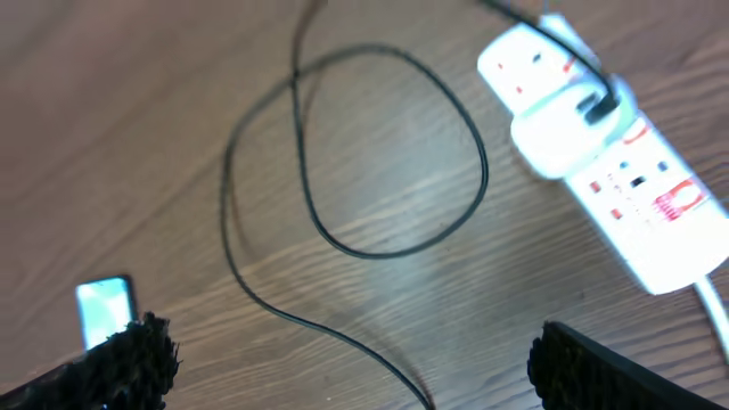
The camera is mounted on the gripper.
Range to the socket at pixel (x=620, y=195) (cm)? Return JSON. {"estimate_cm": 24.6}
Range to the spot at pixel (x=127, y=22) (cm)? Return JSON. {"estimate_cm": 40.9}
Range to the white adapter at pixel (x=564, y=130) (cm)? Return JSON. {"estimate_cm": 22.5}
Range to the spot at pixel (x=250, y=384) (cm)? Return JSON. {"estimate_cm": 36.0}
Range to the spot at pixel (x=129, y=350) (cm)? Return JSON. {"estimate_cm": 7.6}
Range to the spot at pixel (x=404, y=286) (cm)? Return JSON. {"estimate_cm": 31.5}
